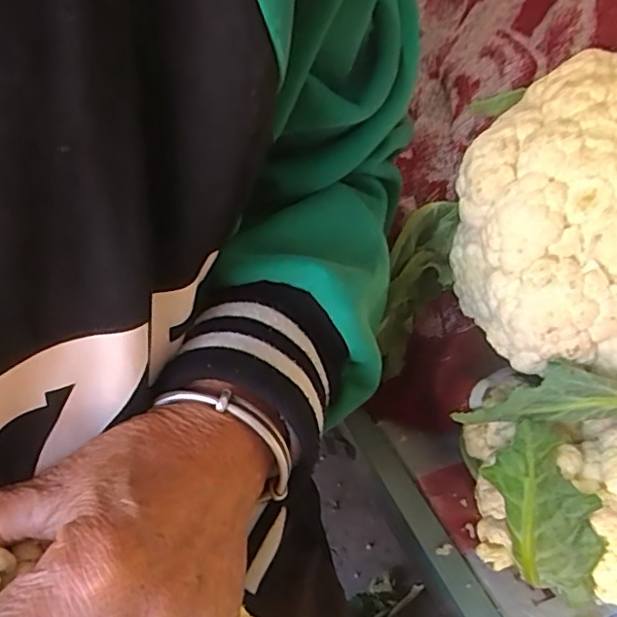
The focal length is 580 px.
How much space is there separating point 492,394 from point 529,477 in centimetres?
10.0

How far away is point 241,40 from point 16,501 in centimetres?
15.1

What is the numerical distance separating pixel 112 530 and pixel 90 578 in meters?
0.014

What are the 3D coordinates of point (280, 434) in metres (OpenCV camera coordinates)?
(-0.011, 0.049, 0.213)

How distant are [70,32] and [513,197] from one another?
217mm

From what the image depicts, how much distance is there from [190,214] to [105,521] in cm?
9.7

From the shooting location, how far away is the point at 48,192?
0.146 metres

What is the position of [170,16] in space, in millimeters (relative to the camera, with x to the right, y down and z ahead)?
(-34, -68, 156)

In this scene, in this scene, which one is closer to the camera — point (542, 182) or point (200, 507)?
point (200, 507)

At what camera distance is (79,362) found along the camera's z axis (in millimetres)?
179

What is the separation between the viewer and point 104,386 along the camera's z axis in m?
0.190

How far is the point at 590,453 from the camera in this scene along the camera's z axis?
276 millimetres

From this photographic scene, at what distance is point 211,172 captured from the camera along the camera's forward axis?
185mm

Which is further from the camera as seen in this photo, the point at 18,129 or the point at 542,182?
the point at 542,182

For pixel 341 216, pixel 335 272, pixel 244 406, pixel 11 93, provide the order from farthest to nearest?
pixel 341 216
pixel 335 272
pixel 244 406
pixel 11 93

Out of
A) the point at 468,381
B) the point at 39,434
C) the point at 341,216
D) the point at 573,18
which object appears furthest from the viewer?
the point at 573,18

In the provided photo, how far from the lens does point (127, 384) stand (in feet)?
0.638

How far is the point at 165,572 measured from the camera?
0.155m

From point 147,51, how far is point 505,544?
254mm

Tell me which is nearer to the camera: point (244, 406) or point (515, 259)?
point (244, 406)

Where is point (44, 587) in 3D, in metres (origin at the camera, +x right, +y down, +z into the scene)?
(-0.072, 0.076, 0.142)

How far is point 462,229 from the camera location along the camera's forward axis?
34.3 centimetres

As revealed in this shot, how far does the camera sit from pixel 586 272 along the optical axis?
0.276 m
